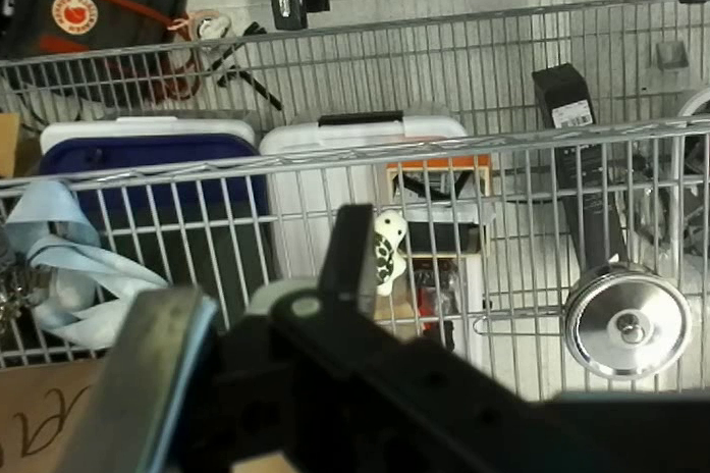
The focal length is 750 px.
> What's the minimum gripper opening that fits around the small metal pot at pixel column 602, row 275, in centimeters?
Approx. 11 cm
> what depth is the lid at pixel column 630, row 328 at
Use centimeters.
Approx. 61 cm
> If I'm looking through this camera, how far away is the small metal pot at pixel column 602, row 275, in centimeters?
Approx. 61 cm
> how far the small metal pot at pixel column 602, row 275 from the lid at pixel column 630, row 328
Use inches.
Approx. 2 in
